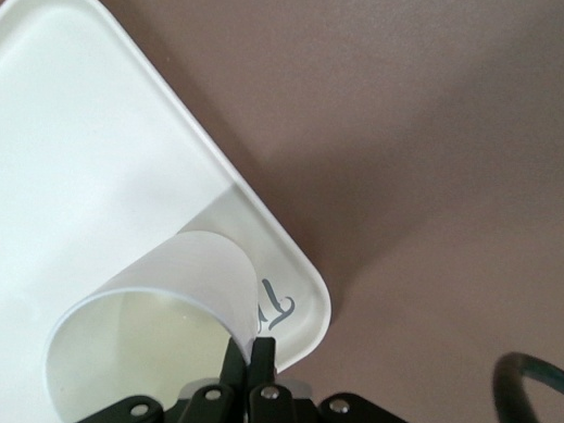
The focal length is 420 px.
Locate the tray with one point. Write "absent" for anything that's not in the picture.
(50, 161)
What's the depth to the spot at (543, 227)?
20.2 centimeters
